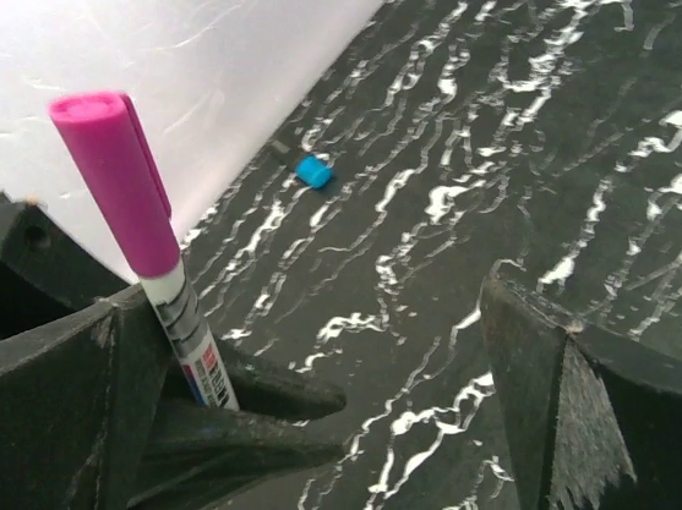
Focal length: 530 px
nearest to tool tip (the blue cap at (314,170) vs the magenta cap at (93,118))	the magenta cap
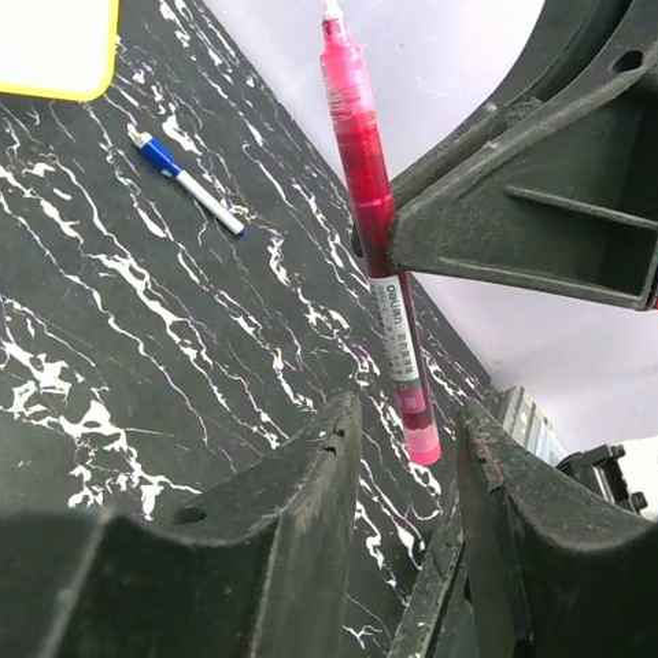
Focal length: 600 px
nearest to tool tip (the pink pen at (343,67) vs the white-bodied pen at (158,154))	the pink pen
